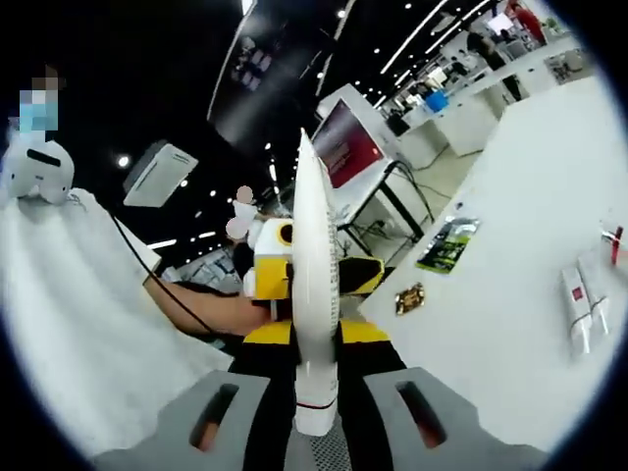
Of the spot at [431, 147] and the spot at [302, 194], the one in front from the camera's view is the spot at [302, 194].
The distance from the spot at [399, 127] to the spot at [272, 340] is 3.86 m.
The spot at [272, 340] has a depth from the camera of 0.08 m.
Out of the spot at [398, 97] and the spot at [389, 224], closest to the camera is the spot at [389, 224].
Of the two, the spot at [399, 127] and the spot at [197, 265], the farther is the spot at [197, 265].
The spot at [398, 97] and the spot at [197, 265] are 6.61 m apart.
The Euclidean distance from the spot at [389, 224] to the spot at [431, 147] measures 2.16 m.
